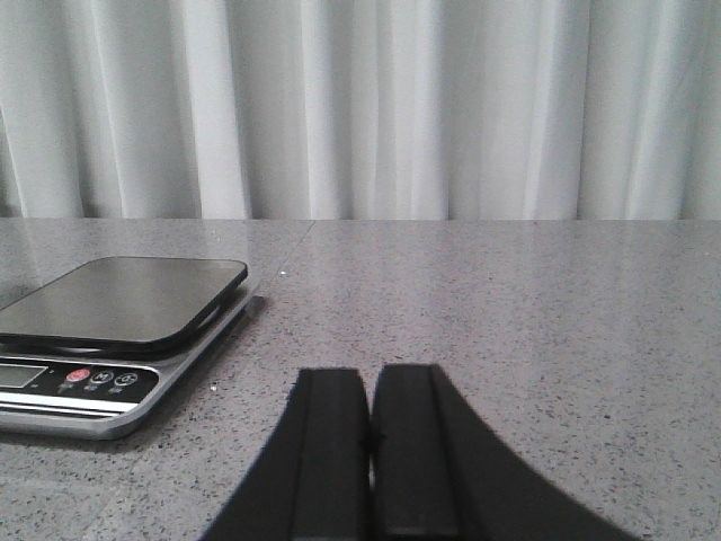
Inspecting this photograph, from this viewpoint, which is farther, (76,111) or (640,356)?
(76,111)

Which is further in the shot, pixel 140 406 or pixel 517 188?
pixel 517 188

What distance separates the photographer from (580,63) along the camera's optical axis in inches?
25.33

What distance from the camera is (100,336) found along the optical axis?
33.2cm

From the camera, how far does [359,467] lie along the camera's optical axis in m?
0.076

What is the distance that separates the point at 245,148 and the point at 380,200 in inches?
7.41

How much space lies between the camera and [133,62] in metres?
0.704

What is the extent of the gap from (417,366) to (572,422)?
23.1cm

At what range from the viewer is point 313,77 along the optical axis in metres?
0.675

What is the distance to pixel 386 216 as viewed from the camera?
0.735 m

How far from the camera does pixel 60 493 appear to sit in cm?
25.9

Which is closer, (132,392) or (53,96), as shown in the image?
(132,392)

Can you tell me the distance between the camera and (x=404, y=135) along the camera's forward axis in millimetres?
697

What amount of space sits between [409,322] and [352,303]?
0.058 metres

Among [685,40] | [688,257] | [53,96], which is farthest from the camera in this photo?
[53,96]

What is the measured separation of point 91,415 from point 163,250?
0.355 metres

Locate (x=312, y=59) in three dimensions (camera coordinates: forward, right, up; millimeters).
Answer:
(668, -53, 238)

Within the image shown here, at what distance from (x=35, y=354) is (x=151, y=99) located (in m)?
0.478

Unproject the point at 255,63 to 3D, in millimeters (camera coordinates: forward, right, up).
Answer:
(702, -128, 244)

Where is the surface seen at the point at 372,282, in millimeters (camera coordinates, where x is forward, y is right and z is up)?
(507, 14, -23)

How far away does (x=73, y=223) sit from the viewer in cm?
74.2

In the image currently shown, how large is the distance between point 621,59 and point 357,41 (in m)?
0.307

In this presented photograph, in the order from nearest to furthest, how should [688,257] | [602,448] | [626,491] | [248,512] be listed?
[248,512], [626,491], [602,448], [688,257]
